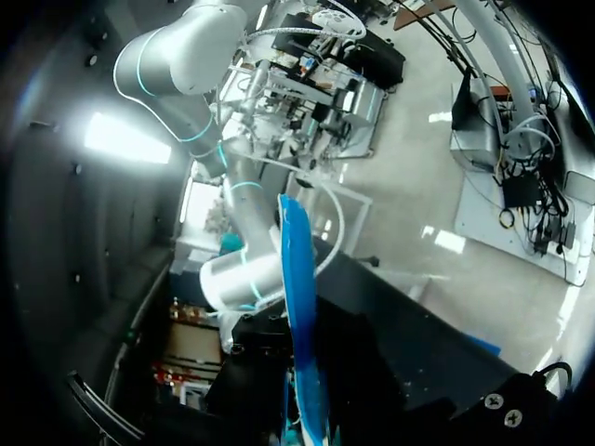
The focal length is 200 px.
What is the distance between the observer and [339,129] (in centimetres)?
200.5

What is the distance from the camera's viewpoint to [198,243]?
19.759 ft

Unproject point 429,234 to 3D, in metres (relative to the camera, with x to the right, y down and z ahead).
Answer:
(0.718, 0.026, 0.989)

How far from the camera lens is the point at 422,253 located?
1007mm

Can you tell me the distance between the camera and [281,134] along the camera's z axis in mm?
4359

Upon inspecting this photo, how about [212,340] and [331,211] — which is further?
[212,340]

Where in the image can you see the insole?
(298, 307)

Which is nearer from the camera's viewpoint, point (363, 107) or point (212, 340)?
point (363, 107)

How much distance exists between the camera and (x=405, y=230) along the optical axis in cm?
116.3

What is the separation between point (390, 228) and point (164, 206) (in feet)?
20.713

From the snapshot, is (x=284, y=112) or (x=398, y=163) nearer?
(x=398, y=163)

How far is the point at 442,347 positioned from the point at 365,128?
1889 millimetres

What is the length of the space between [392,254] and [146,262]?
18.507 feet

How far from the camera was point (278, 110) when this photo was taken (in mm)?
3346

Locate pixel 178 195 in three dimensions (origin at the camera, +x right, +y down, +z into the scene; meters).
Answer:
(-3.972, -1.082, 5.140)

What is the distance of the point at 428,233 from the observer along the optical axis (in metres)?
0.998

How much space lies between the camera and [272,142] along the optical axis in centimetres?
470.4

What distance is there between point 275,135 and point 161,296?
532.1cm
